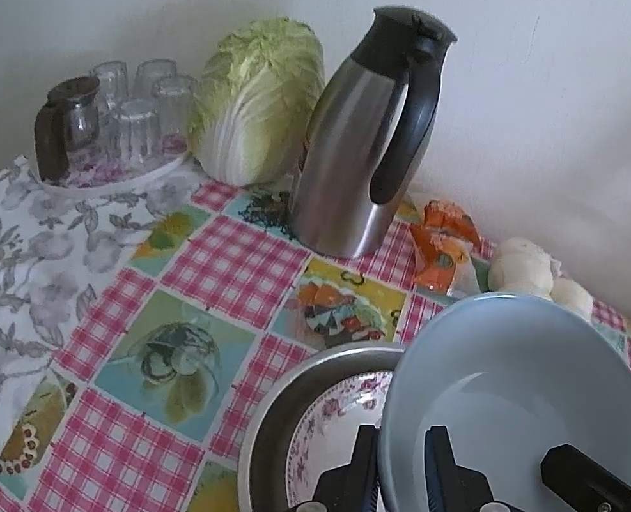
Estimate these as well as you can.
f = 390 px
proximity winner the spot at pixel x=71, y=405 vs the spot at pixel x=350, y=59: the spot at pixel x=71, y=405
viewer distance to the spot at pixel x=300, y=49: 0.365m
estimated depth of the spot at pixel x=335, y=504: 0.075m
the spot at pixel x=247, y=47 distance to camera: 0.358m
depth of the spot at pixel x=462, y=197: 0.561m
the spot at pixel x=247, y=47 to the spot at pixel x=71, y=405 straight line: 0.362m
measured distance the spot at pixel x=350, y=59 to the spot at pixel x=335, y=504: 0.360m
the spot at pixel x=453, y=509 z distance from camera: 0.067m
